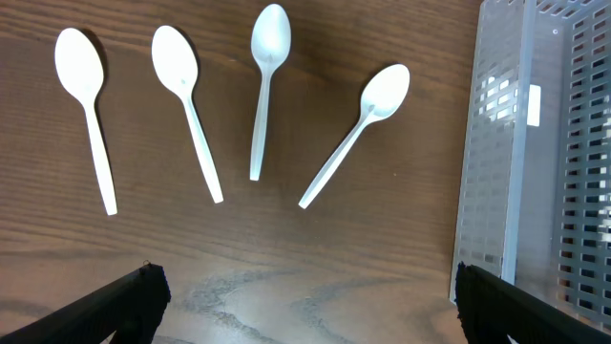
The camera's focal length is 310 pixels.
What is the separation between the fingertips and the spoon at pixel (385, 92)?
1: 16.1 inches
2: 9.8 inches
2: 9.8 inches
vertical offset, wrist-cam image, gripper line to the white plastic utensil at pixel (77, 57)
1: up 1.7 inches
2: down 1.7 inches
1: up 1.7 inches
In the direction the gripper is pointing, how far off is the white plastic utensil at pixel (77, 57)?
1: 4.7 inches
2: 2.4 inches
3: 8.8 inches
3: 8.8 inches
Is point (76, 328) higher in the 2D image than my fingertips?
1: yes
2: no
2: no
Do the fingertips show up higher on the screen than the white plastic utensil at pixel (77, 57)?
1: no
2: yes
1: no
